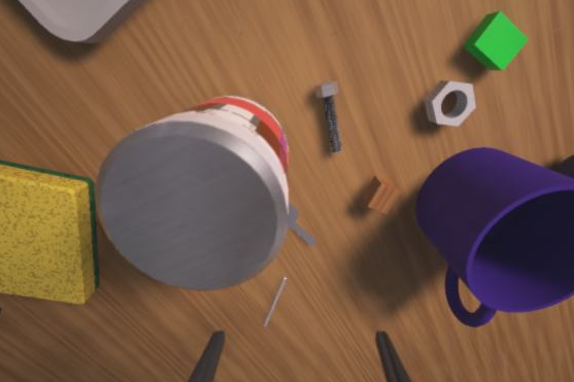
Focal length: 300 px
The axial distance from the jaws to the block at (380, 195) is 0.104 m.
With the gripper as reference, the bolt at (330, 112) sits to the right.
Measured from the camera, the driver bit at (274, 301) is 0.275 m away.
